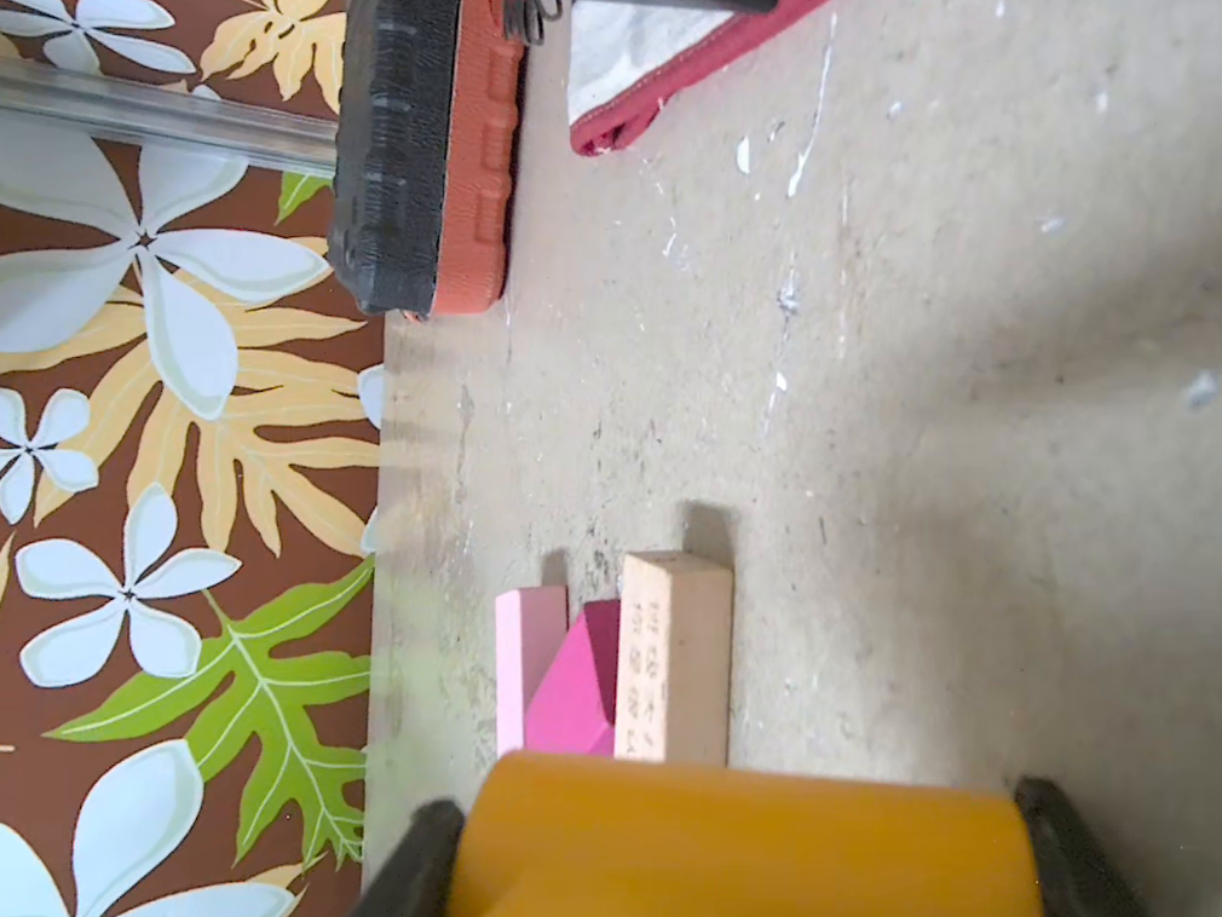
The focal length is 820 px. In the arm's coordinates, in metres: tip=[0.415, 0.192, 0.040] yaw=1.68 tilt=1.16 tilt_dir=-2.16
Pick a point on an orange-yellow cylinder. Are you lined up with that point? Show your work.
Orange-yellow cylinder: pixel (738, 916)
Spot straight below the gripper: (943, 796)
Error right in the picture ≈ 0.017 m (measured parallel to the ground, though from here the point appears left of the landing spot)
Error up in the picture ≈ 0.001 m
Picture right, in the arm's axes = (cos(yaw), sin(yaw)) = (cos(1.68), sin(1.68)) = (-0.109, 0.994)
Picture up, in the arm's axes = (-sin(yaw), cos(yaw)) = (-0.994, -0.109)
Move = error right * picture right + error up * picture up = 0.017 * (-0.109, 0.994) + 0.001 * (-0.994, -0.109) = (-0.003, 0.017) m
New position = tip + move = (0.415, 0.192) + (-0.003, 0.017) = (0.412, 0.209) m
Distance to move = sqrt((-0.003)^2 + 0.017^2) = 0.017 m
Lined up (within 0.02 m)? 0.017 < 0.02, so yes
